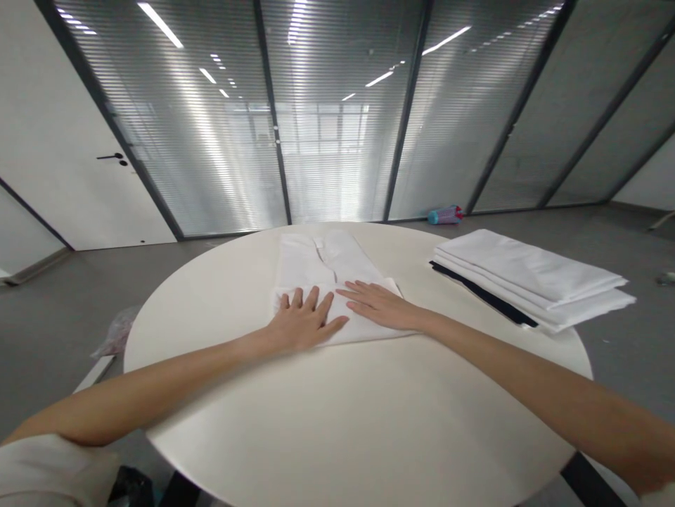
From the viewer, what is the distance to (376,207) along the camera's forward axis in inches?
117.38

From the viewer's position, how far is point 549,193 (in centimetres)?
330.7

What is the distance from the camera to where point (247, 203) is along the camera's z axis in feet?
17.381

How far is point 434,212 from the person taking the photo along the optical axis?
2529 mm

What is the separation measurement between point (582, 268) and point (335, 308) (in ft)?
1.301

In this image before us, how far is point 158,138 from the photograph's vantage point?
3.194 meters

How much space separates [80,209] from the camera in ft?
5.778

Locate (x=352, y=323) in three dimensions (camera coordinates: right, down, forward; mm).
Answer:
(22, 146, 353)

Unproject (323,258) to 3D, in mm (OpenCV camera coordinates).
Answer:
(-36, 19, 569)

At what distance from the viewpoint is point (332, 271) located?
0.512m

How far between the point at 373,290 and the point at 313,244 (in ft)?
0.890

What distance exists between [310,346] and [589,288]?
0.416m

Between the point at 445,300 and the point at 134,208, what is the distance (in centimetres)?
250.1

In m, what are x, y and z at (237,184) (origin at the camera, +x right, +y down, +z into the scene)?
(-2.170, -1.981, 4.690)

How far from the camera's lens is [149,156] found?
10.899 ft

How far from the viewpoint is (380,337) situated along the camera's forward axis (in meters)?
0.333
